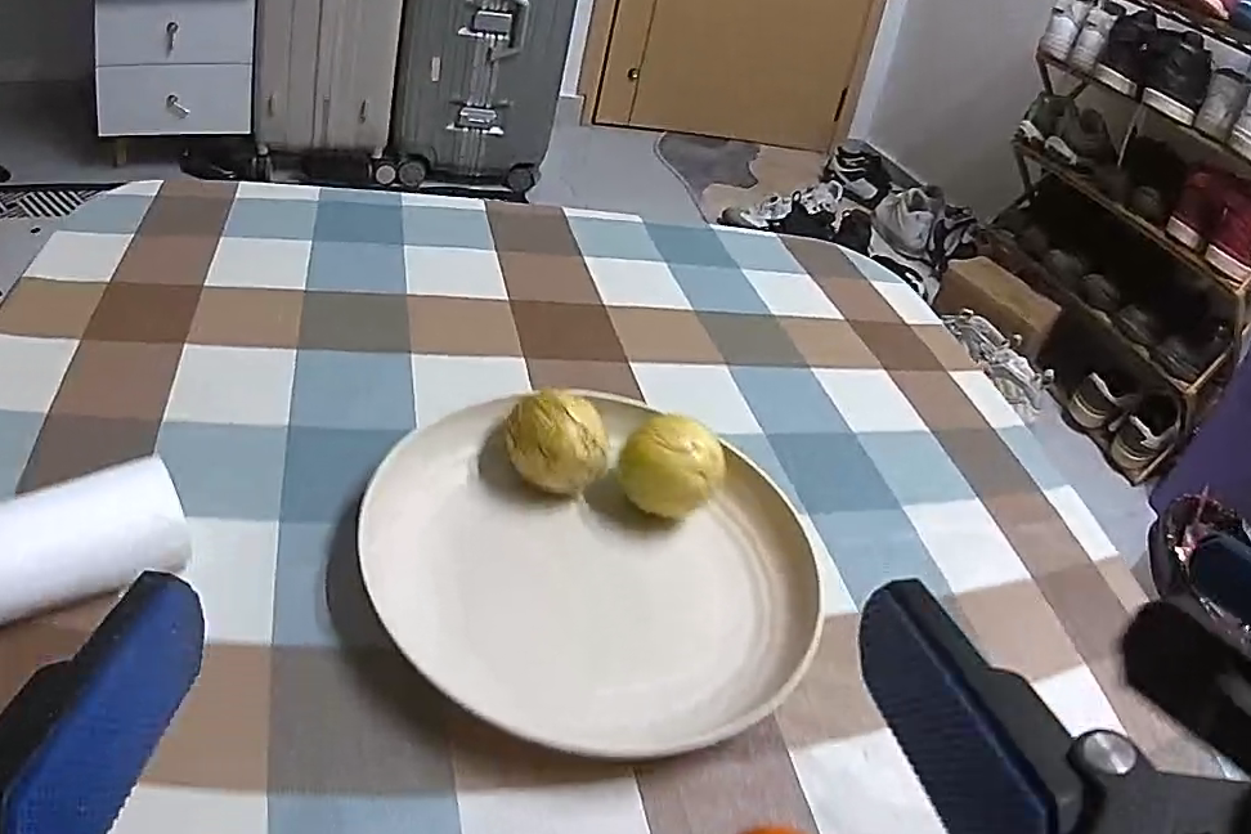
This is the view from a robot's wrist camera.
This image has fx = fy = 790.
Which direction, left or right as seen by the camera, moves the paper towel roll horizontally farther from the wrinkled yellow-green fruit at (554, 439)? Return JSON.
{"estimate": "left"}
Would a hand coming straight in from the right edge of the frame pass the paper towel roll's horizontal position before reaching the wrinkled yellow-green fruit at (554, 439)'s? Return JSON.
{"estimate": "no"}
